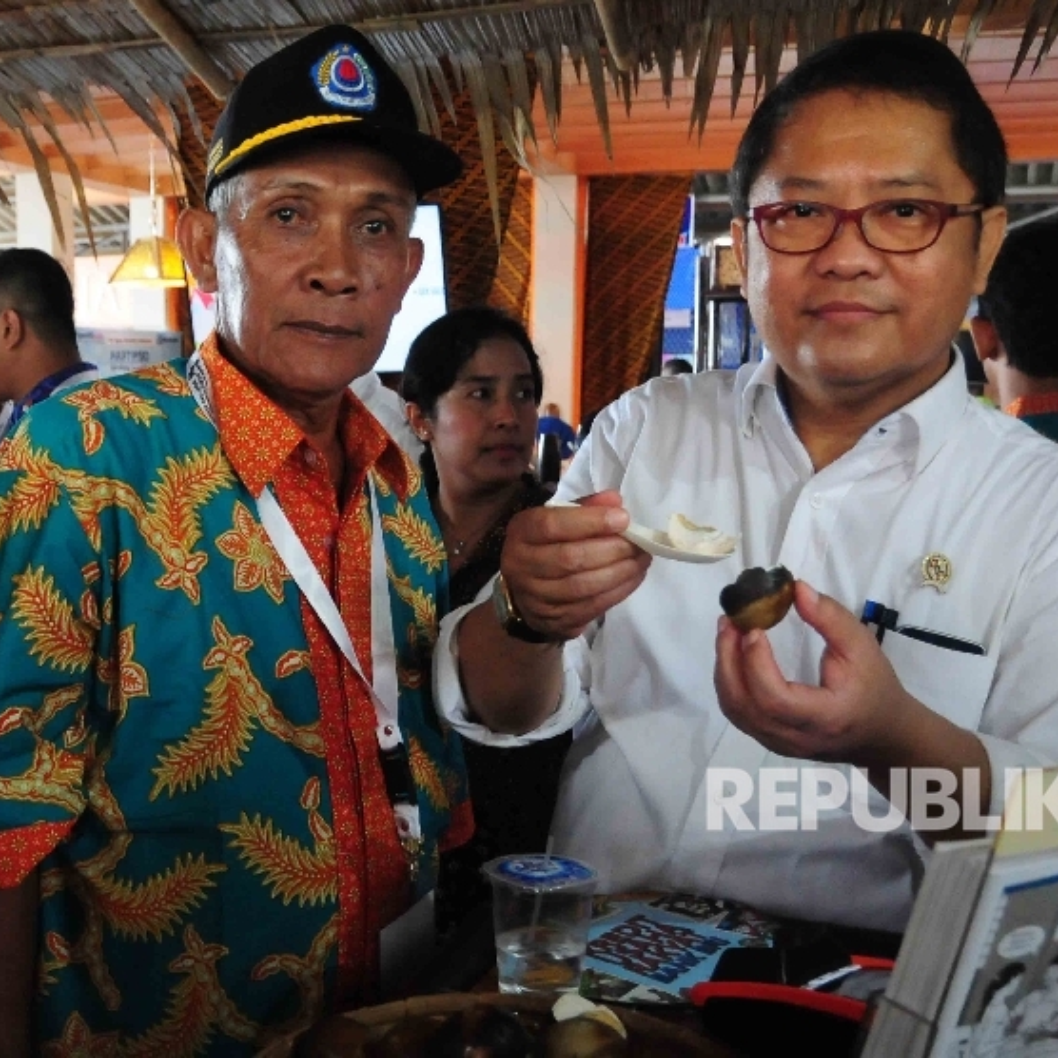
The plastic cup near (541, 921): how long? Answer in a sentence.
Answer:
The longest visible dimension of the plastic cup near (541, 921) is 8.4 centimeters.
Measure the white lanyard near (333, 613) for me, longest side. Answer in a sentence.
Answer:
Measured along its longest side, the white lanyard near (333, 613) is about 39.3 centimeters.
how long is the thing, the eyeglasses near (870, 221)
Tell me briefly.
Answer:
Physically, the eyeglasses near (870, 221) are about 16.1 centimeters in length.
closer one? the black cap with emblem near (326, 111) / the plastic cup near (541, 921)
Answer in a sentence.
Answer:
Out of the black cap with emblem near (326, 111) and the plastic cup near (541, 921), closest to the camera is the plastic cup.
